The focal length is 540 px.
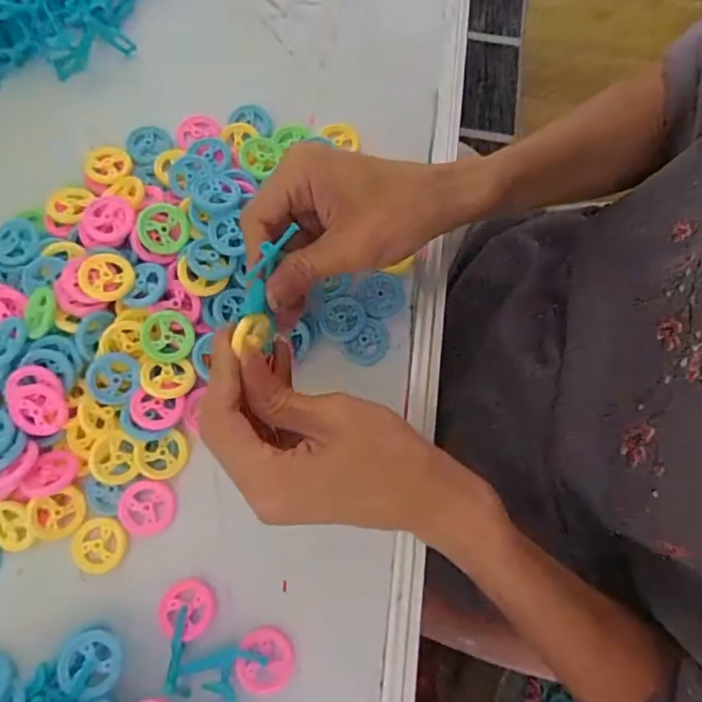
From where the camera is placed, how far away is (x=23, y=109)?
0.381 metres

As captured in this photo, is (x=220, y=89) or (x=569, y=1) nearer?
(x=220, y=89)

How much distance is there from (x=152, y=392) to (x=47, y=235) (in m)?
0.124

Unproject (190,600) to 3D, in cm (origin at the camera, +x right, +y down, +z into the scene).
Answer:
(-8.7, 13.6, 29.4)

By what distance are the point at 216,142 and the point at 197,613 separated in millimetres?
286

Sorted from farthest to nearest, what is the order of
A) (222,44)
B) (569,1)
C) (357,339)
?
(569,1), (222,44), (357,339)

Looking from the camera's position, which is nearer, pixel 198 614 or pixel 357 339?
pixel 198 614

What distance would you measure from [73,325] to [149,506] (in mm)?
112

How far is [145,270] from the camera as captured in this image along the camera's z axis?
32.0 cm

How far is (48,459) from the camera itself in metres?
0.304

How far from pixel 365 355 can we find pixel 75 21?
308 millimetres

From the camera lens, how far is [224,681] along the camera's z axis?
28.1 cm

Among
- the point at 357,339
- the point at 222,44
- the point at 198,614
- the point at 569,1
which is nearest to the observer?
the point at 198,614

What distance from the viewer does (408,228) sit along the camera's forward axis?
268mm

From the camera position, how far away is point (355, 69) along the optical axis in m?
0.397

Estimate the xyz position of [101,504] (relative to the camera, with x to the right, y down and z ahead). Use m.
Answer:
(-0.141, 0.087, 0.306)

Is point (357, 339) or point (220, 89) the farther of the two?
point (220, 89)

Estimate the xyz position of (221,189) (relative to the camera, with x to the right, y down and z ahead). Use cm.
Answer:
(-8.0, -9.9, 33.2)

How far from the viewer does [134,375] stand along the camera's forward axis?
1.023ft

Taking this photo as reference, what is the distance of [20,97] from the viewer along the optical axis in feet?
1.240

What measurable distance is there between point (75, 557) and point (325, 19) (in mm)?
397

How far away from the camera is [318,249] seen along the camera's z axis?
0.262 metres

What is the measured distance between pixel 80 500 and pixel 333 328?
17.5 centimetres
